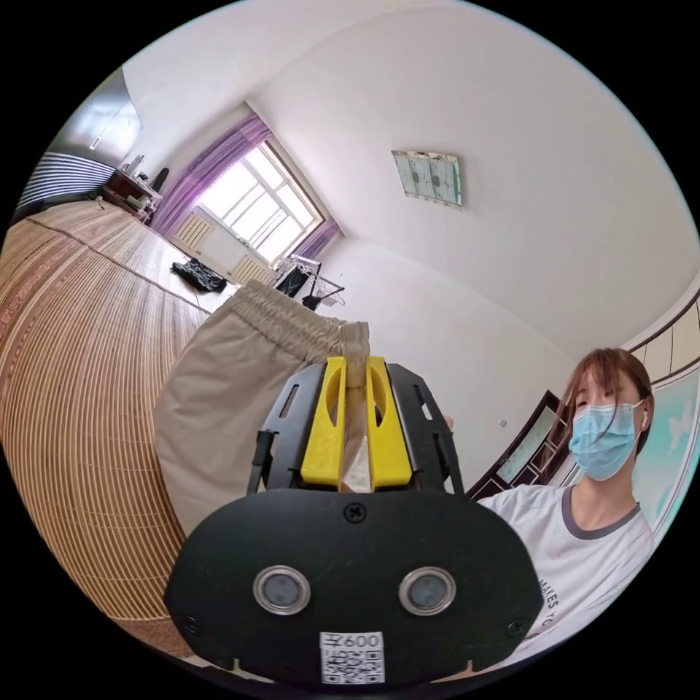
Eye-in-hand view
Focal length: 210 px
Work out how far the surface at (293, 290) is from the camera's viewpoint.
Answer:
Estimated at 18.5 feet.
